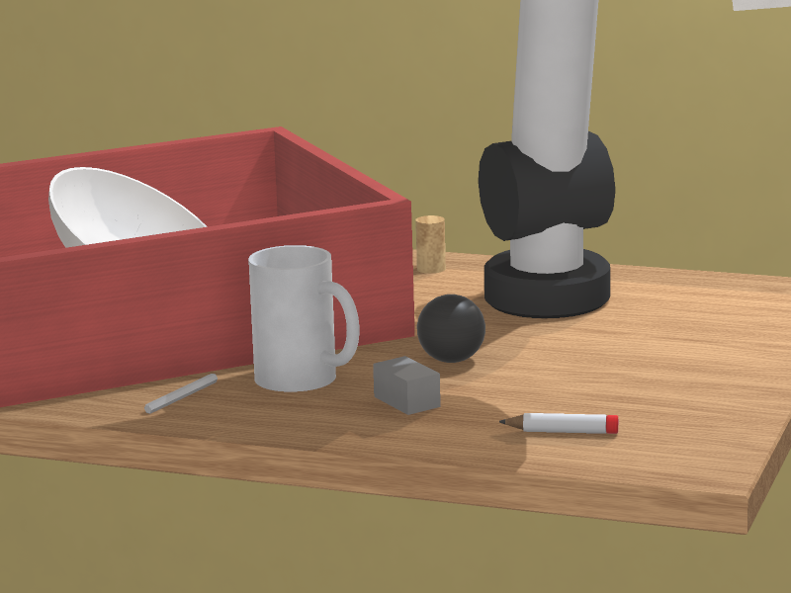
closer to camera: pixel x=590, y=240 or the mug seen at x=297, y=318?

the mug seen at x=297, y=318

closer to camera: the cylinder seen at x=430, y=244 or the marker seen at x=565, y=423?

the marker

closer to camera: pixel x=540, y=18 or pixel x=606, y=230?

pixel x=540, y=18

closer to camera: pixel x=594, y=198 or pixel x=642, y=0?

pixel x=594, y=198

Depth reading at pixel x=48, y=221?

about 2.20 metres

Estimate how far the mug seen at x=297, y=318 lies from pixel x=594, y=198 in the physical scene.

about 0.32 metres

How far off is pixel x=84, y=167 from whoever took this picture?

about 2.15 metres

